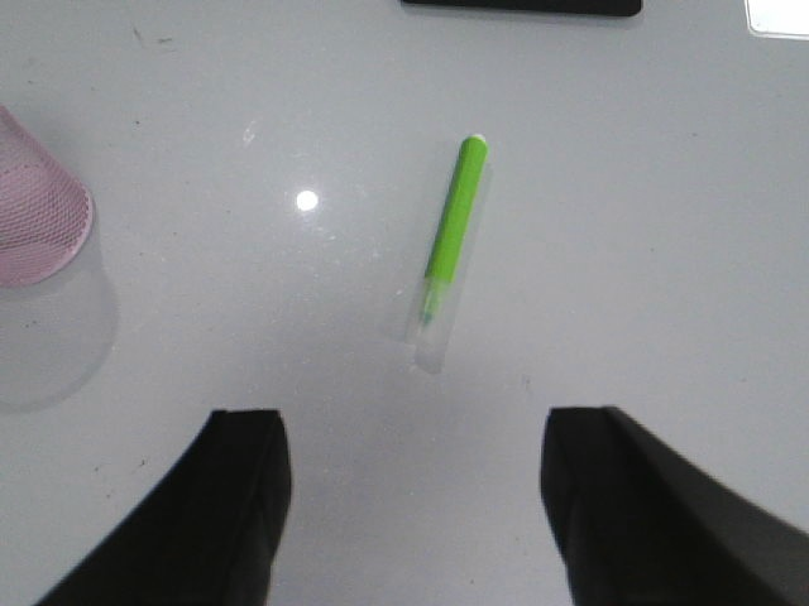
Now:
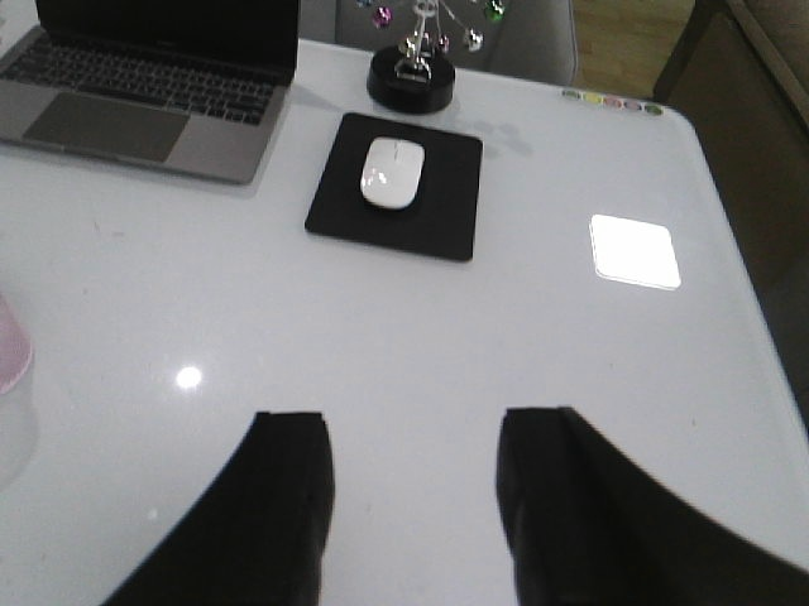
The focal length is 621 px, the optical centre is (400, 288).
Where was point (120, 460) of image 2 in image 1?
[217, 331]
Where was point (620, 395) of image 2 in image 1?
out of view
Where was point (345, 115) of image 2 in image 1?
out of view
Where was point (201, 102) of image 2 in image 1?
out of view
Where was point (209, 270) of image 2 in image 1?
[284, 77]
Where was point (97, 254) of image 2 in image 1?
[145, 71]
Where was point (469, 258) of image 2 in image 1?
[636, 11]
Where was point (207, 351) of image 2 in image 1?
[299, 186]
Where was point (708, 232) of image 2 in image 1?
out of view
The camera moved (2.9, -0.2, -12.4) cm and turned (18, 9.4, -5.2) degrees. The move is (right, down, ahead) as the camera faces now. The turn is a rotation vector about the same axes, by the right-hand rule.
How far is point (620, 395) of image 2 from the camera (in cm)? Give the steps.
Match in image 1: out of view, so can't triangulate
Depth by eye: about 52.1 cm
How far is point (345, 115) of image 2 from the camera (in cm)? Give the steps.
Match in image 1: out of view, so can't triangulate
Depth by eye: about 71.0 cm
